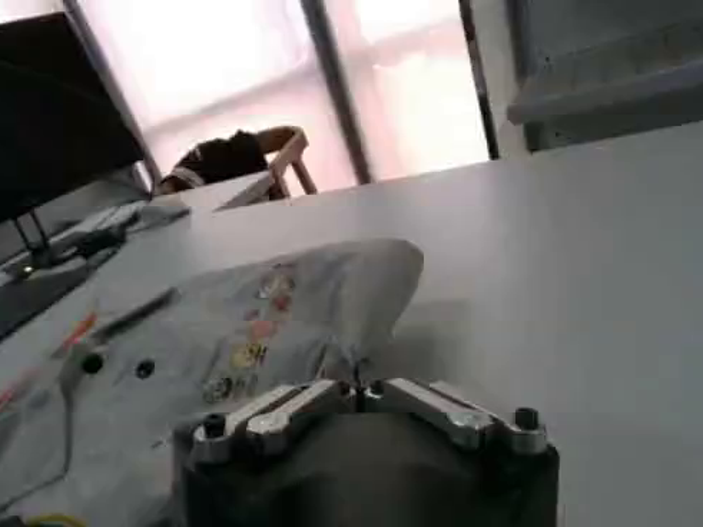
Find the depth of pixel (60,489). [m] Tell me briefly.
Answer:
Somewhere near 0.245m.
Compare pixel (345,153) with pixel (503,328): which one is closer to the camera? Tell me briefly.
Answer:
Pixel (503,328), by the look of it.
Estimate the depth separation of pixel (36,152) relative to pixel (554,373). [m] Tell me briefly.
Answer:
By about 0.697m.
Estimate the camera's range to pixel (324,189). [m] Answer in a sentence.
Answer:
The depth is 2.073m.
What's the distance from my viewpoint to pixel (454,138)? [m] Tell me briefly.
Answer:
About 1.682m from the camera.
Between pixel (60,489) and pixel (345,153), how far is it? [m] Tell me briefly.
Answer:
Best guess: 1.788m.
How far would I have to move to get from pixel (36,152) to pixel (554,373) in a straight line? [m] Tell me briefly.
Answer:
About 1.035m, straight-line.
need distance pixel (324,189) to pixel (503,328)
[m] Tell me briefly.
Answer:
Looks like 1.855m.
